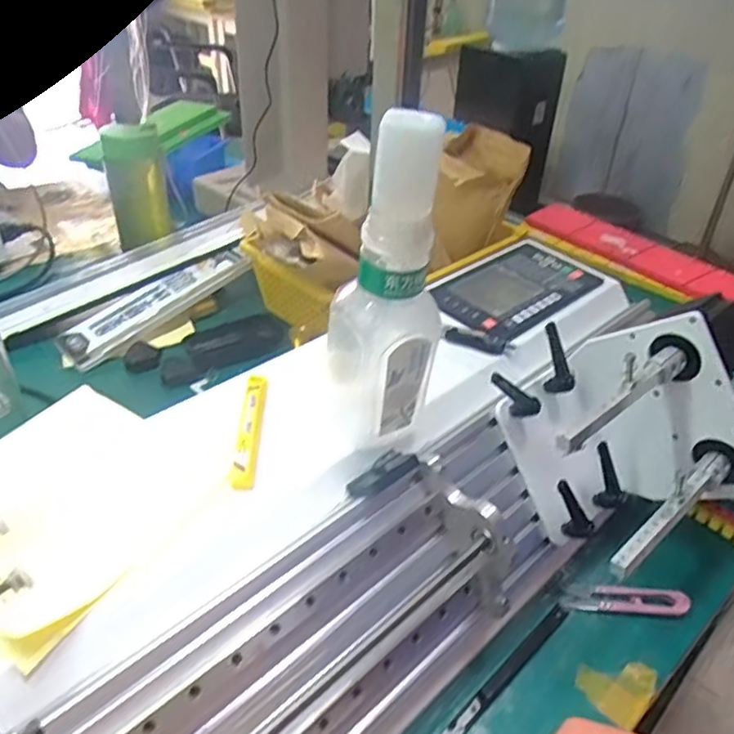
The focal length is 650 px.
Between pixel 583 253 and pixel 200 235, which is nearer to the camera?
pixel 200 235

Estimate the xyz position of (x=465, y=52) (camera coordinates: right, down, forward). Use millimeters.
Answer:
(308, -983, 2024)

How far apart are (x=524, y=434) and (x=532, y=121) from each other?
1.68 metres

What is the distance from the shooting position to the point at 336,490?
41.7cm

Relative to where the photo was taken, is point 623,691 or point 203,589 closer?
point 203,589

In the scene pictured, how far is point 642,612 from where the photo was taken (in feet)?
1.60

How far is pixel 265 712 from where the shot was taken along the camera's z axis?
0.34m

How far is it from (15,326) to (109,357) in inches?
5.13

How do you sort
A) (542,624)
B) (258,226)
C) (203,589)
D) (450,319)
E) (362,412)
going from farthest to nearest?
(258,226)
(450,319)
(542,624)
(362,412)
(203,589)

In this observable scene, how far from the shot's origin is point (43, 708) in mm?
306

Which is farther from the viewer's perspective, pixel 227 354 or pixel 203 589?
pixel 227 354

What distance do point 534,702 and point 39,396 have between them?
539 millimetres

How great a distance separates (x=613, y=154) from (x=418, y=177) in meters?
2.09

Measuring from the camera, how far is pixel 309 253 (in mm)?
640

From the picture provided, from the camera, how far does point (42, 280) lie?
870 millimetres

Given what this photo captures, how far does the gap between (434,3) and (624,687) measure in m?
2.37

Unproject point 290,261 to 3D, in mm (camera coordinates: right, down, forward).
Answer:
(-78, -107, 660)

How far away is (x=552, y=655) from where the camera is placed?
46.4 cm

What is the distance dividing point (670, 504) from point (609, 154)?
202.9cm

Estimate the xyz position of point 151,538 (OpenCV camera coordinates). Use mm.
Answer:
(-123, 98, 370)

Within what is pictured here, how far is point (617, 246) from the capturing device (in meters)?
0.93

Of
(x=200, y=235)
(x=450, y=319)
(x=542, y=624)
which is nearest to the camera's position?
(x=542, y=624)

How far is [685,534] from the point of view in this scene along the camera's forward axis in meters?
0.55
